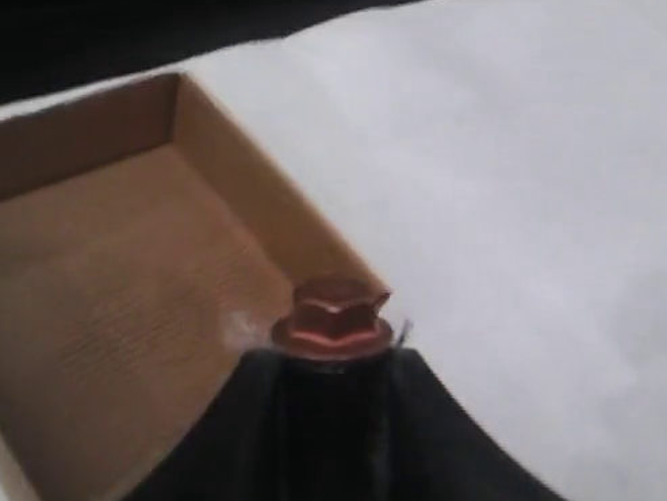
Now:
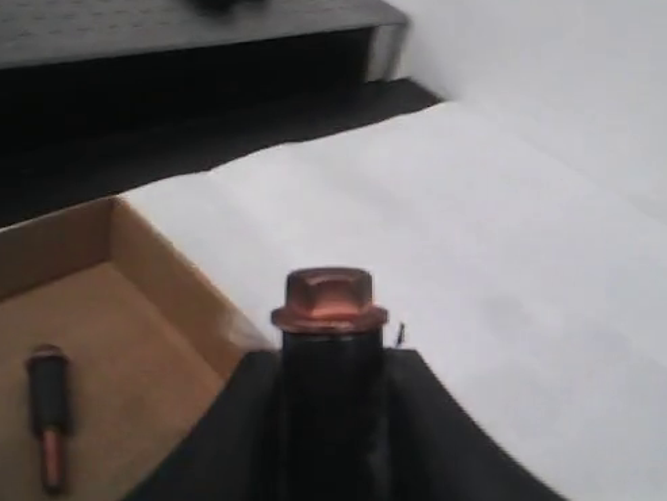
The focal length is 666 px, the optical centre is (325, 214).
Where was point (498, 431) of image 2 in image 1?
[517, 360]
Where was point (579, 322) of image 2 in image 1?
[605, 242]
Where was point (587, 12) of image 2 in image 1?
out of view
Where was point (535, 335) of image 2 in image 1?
[557, 255]
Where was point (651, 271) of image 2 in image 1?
out of view
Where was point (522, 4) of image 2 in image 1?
out of view
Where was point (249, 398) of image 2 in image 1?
on the gripper
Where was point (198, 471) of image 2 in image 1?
on the gripper
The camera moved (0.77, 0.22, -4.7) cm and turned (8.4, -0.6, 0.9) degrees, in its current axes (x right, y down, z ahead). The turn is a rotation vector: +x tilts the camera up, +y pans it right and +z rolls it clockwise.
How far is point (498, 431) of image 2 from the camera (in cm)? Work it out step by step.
Same point in image 1: (517, 360)
Lens distortion: small
Corrected for the turn = (517, 360) rotated by (-8.4, 0.6, -0.9) degrees = (536, 464)
Disparity in x = 536 − 498 = 38 px
Pixels from centre = 536 − 325 = 211 px
Depth = (focal length × move right − pixels from centre × move ahead) ÷ disparity = (666 × 0.77 − 211 × (-4.7)) ÷ 38 = (512.82 − (-991.7)) ÷ 38 = 1504.52 ÷ 38 = 39.6 cm
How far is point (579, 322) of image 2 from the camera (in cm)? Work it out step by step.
Same point in image 1: (605, 242)
Lens distortion: small
Corrected for the turn = (605, 242) rotated by (-8.4, 0.6, -0.9) degrees = (619, 337)
Disparity in x = 619 − 579 = 40 px
Pixels from centre = 619 − 325 = 294 px
Depth = (focal length × move right − pixels from centre × move ahead) ÷ disparity = (666 × 0.77 − 294 × (-4.7)) ÷ 40 = (512.82 − (-1381.8)) ÷ 40 = 1894.62 ÷ 40 = 47.4 cm
